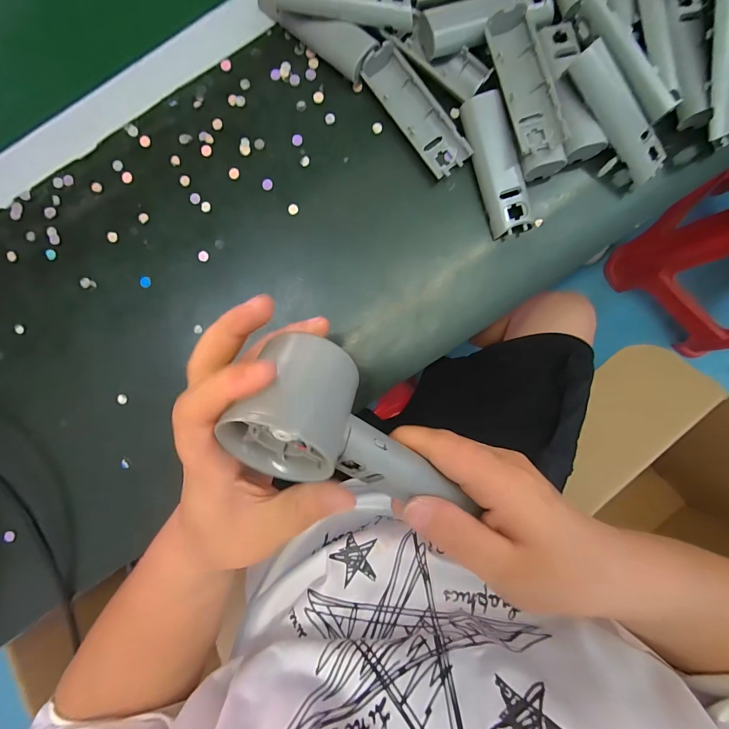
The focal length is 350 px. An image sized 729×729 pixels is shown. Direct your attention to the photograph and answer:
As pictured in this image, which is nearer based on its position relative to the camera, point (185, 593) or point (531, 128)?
point (185, 593)

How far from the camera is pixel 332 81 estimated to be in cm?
28.2

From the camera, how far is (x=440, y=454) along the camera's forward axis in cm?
18.8

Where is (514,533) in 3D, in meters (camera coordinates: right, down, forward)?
(0.075, 0.084, 0.174)

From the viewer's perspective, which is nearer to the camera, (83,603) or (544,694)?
(544,694)

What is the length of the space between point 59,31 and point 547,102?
4.352 feet

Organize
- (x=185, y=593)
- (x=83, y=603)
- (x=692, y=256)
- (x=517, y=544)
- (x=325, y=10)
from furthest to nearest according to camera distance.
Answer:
(x=692, y=256)
(x=83, y=603)
(x=325, y=10)
(x=185, y=593)
(x=517, y=544)

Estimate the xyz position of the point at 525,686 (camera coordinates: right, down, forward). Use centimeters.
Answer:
(8.9, 17.9, 19.4)

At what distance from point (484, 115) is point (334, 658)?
0.404 metres

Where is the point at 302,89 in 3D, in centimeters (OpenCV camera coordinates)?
(-5.1, -22.5, 28.2)

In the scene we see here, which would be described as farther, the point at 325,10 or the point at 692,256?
the point at 692,256

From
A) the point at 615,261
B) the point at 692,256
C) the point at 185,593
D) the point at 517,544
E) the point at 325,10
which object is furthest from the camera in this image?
the point at 615,261

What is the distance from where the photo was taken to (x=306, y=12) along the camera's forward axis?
0.260 m

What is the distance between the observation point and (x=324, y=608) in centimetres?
27.0

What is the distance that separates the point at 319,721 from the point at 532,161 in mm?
396

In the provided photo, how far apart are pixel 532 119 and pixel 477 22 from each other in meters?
0.083

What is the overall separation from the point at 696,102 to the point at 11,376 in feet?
1.919

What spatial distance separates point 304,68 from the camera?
282 mm

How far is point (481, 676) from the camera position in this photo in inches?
7.99

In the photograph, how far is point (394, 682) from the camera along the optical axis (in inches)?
8.26

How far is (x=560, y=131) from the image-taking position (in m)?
0.252

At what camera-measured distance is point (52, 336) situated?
0.288 metres

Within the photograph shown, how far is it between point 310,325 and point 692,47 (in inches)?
14.29
